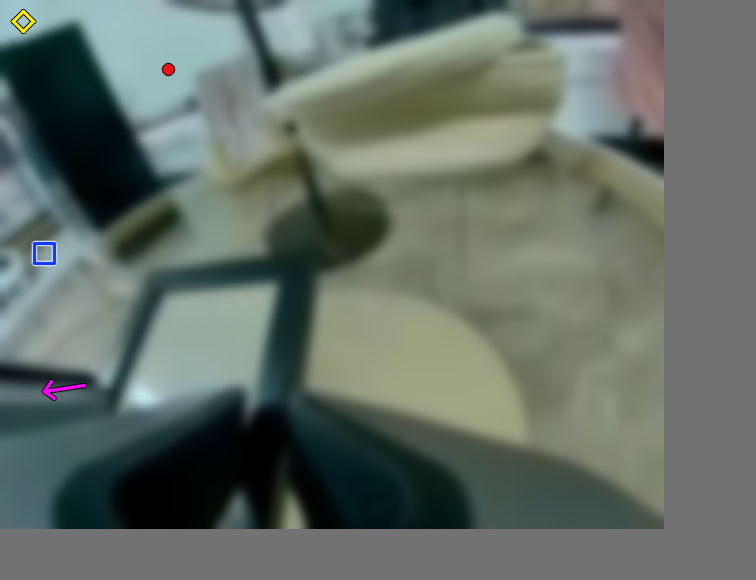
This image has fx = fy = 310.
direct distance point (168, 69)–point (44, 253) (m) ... 1.7
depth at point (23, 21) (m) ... 1.3
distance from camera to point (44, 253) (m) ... 1.8
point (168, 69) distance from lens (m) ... 1.6
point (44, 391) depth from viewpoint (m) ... 0.1
